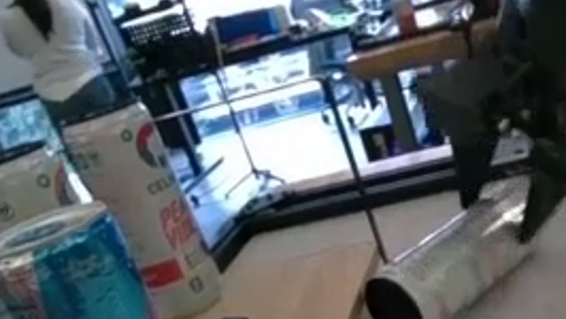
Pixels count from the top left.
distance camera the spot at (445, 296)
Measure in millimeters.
Maybe 460 millimeters.
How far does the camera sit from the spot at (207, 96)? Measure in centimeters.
It's 420.7 centimeters away.
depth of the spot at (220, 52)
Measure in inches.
I'd estimate 161.3 inches.
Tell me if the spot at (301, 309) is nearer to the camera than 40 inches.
yes
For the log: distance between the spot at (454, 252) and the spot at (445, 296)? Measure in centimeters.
The distance is about 3.5 centimeters.
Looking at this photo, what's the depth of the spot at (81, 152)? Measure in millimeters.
Depth: 513 millimeters.
